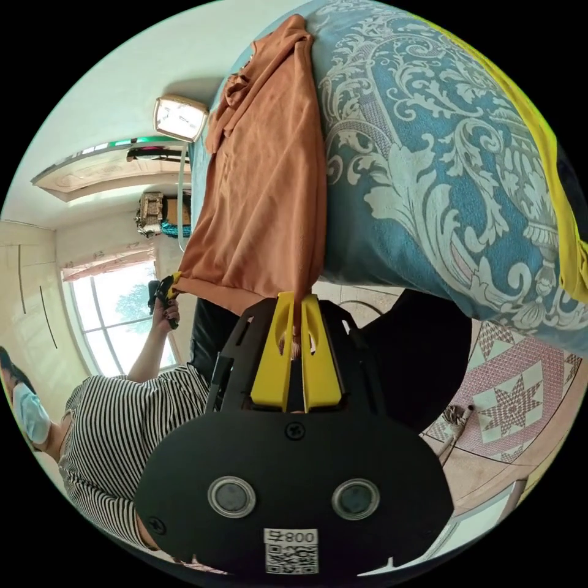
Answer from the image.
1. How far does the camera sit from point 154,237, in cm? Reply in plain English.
Around 230.2cm.
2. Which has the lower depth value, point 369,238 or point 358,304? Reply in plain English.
point 369,238
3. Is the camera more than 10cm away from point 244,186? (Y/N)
Y
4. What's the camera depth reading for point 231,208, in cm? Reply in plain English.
35.0cm from the camera.
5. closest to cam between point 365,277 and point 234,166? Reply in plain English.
That would be point 365,277.
